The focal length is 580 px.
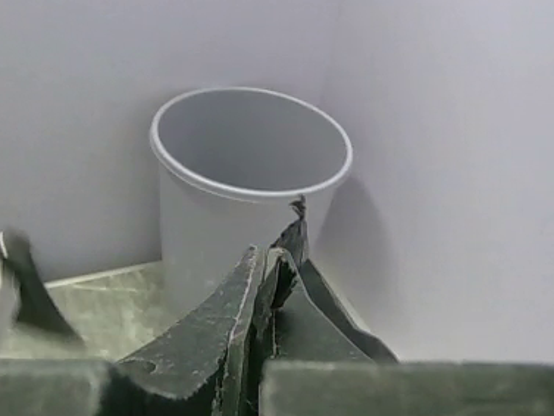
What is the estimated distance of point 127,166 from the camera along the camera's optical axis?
31.85 inches

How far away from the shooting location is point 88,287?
32.75 inches

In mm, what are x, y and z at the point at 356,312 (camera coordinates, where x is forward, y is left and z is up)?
(889, -121, -159)

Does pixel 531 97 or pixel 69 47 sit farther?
pixel 69 47

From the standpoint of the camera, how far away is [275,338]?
3.52 inches

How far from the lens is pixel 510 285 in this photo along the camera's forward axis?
62.6 cm

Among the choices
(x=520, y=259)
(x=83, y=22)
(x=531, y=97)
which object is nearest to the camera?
(x=531, y=97)

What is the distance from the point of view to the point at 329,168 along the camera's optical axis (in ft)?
2.43

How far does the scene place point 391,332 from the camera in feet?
2.73

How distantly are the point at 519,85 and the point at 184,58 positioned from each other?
1.341 ft

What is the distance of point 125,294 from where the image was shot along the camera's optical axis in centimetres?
83.2

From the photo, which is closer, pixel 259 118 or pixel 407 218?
pixel 407 218

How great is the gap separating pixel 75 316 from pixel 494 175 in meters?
0.56

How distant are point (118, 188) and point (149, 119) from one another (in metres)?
0.12

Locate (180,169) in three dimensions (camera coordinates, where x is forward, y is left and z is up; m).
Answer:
(0.628, 0.105, 0.042)

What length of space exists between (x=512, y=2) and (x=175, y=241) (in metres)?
0.47

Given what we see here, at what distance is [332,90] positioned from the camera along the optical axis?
846 millimetres

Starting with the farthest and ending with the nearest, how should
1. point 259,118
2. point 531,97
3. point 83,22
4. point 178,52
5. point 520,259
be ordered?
point 259,118, point 178,52, point 83,22, point 520,259, point 531,97

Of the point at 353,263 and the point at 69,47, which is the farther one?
the point at 353,263

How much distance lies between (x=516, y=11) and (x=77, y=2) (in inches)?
18.53

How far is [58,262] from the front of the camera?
858 millimetres

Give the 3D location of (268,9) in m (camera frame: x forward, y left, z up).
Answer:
(0.752, 0.012, 0.261)

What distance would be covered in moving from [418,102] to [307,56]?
0.656 feet
